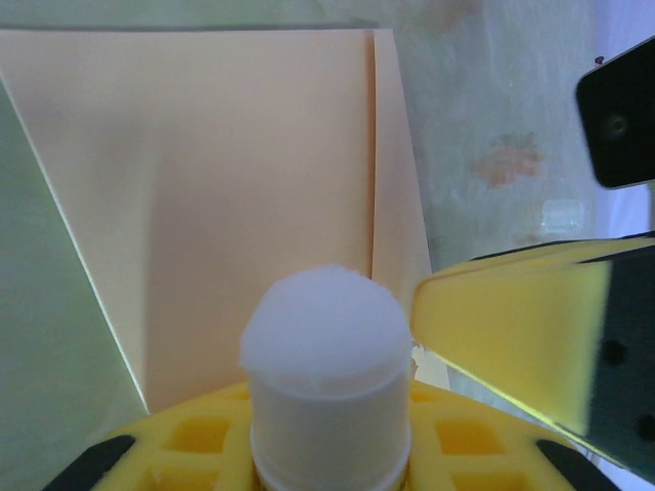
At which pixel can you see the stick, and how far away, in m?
[324,368], 0.052 m

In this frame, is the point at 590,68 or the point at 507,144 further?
the point at 590,68

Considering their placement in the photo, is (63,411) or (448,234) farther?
(448,234)

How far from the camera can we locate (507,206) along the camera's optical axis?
243mm

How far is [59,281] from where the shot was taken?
0.066m

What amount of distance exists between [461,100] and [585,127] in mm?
60

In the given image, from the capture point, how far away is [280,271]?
0.335ft

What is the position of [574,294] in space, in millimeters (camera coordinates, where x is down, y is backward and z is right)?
(10, -81, 50)

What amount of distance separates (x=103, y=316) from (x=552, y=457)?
7.6cm

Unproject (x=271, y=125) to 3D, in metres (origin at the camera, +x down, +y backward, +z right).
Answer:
(-0.030, -0.099, -0.014)

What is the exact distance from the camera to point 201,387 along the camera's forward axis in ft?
0.282

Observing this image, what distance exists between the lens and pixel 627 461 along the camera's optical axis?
0.080 metres

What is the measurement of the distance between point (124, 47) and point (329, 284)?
57 mm

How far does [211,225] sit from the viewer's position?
3.42 inches

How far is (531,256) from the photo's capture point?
11.0 centimetres

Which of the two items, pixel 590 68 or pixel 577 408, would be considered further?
pixel 590 68

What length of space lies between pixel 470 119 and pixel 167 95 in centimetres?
15.9

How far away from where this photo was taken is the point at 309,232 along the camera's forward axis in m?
0.109
